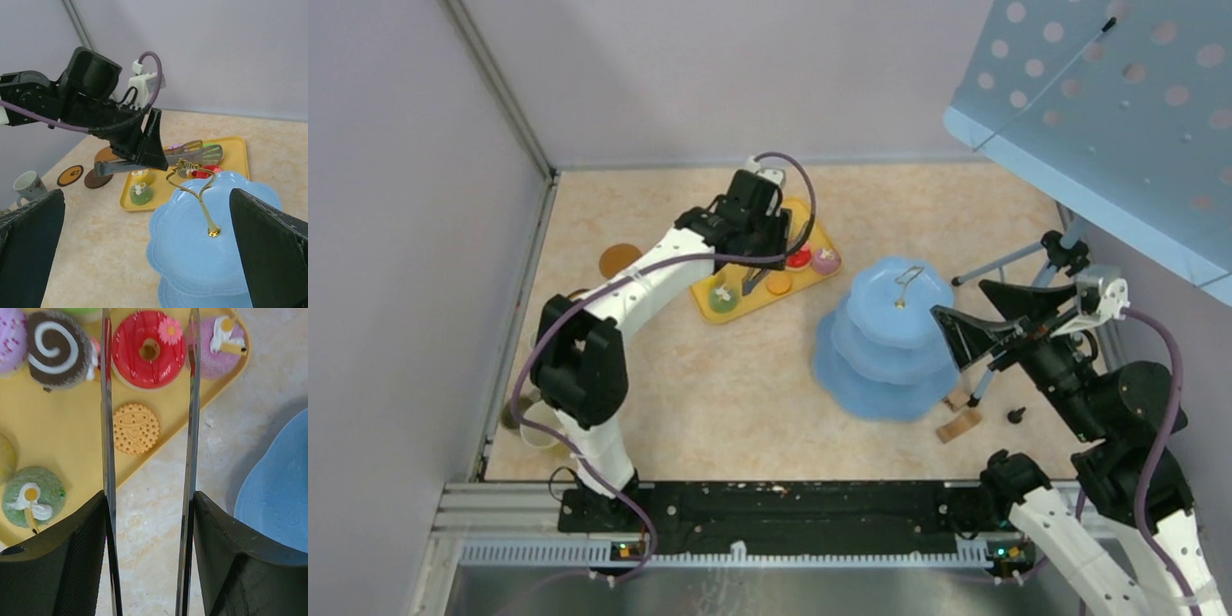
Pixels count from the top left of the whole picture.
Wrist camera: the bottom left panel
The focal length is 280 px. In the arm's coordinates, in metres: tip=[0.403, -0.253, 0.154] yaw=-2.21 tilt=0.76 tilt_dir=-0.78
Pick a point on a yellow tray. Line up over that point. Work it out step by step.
Yellow tray: pixel (40, 430)
Where the gripper would land: (133, 466)
Offset right in the image ≈ -0.087 m
Offset up in the image ≈ 0.035 m
Image right, in the arm's axes = (cos(yaw), sin(yaw)) = (cos(-2.21), sin(-2.21)) = (-0.597, -0.803)
Image up, in the arm's axes = (-sin(yaw), cos(yaw)) = (0.803, -0.597)
Move = offset right × image right + offset up × image up = -0.087 × (-0.597, -0.803) + 0.035 × (0.803, -0.597) = (0.080, 0.049) m
New position = tip + move = (0.403, -0.253) + (0.080, 0.049) = (0.483, -0.204) m
Length of the move = √(0.080² + 0.049²) = 0.094 m
Lined up already (within 0.02 m)? 0.094 ≥ 0.02, so no
